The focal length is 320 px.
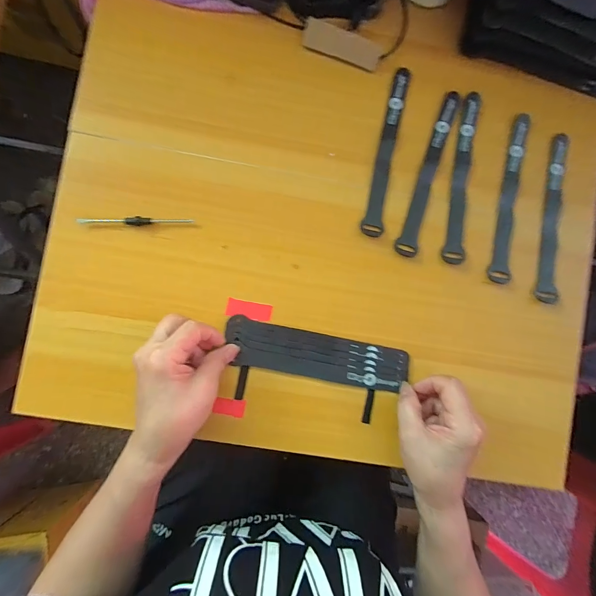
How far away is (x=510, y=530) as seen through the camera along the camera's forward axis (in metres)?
0.95

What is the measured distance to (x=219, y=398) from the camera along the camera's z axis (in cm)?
33.7

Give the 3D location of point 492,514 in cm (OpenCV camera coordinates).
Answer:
(58.2, 64.6, 95.1)

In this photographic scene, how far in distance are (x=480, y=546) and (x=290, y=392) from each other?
798 millimetres

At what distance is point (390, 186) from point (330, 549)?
37.3cm

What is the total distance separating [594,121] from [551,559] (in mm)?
1212

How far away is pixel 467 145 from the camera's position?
352mm

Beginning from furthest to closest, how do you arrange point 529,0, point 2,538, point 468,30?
1. point 2,538
2. point 468,30
3. point 529,0

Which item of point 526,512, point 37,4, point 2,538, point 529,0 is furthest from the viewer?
point 526,512

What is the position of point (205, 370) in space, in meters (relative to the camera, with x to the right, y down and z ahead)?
(-0.084, 0.067, 0.297)

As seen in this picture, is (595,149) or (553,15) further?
(595,149)

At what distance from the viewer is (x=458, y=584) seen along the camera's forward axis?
30.0 centimetres

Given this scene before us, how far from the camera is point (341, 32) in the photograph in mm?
343

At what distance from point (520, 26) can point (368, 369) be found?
391 mm

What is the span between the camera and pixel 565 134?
35.6cm

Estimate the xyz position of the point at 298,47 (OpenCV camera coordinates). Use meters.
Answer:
(0.001, -0.282, 0.355)

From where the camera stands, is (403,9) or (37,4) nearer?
(403,9)

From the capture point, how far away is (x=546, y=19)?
30.7cm

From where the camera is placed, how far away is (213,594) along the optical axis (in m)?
0.24

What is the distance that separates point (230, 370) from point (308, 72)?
34.8 cm

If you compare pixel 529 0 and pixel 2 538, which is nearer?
pixel 529 0

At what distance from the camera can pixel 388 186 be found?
352 mm

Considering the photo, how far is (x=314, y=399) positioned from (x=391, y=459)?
101 mm
